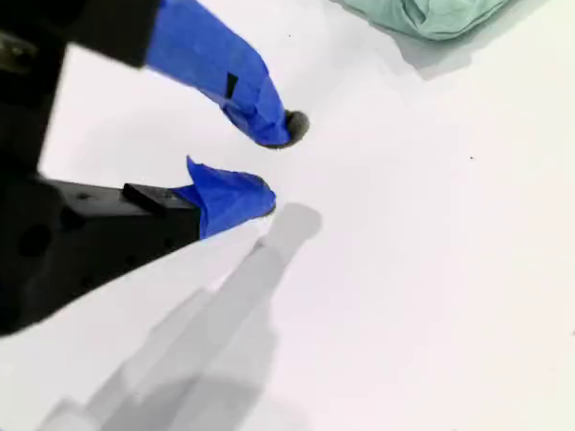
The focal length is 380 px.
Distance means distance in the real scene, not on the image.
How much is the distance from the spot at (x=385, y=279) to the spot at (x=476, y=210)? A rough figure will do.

1 inch

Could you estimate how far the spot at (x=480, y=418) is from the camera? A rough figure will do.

3 inches

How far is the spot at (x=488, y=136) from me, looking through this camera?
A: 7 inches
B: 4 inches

B: 4 inches

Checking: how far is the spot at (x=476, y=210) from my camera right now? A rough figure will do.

4 inches

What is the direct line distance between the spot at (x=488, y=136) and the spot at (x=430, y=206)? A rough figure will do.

1 inch

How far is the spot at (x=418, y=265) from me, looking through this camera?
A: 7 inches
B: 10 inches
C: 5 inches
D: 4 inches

D: 4 inches

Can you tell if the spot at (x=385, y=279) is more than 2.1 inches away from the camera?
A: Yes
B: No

A: Yes

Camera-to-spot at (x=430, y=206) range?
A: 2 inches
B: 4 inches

B: 4 inches

